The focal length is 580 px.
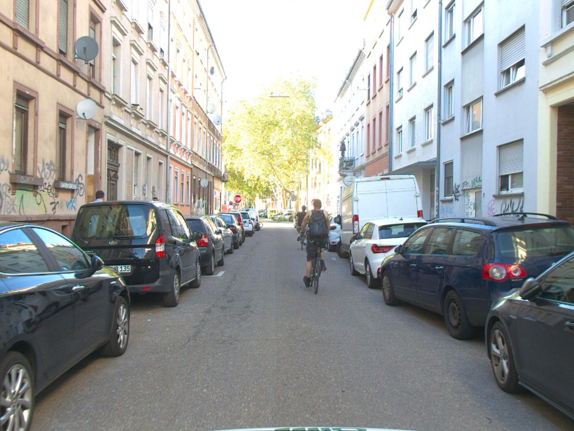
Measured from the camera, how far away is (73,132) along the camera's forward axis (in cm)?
1656

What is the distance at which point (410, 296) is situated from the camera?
9.19m

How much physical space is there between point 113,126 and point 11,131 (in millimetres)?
7854

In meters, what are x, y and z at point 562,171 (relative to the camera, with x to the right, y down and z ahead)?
(6.08, -0.92, 12.73)

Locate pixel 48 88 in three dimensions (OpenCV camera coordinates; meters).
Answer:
(-6.05, -3.06, 14.75)

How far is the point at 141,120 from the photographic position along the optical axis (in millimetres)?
24358

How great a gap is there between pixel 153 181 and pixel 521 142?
17.5 m

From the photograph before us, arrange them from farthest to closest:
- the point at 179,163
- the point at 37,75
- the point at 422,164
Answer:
the point at 179,163
the point at 422,164
the point at 37,75

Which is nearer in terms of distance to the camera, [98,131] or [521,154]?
[521,154]

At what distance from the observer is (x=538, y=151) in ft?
44.0

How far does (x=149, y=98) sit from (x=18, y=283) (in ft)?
78.4

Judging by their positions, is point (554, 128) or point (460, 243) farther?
point (554, 128)

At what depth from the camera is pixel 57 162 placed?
15396mm

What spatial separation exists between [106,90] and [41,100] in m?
5.23

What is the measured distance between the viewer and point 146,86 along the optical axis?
2549 centimetres

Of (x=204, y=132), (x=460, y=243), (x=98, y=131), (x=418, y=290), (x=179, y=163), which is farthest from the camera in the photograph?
(x=204, y=132)

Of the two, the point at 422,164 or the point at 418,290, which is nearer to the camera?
the point at 418,290

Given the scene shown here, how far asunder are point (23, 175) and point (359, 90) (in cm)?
3323

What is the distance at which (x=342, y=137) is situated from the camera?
52338 mm

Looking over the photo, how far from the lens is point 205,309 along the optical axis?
9.23 metres

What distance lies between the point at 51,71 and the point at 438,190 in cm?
1353

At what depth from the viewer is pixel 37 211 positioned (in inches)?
559

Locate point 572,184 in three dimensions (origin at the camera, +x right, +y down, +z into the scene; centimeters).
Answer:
(627, -65, 1269)
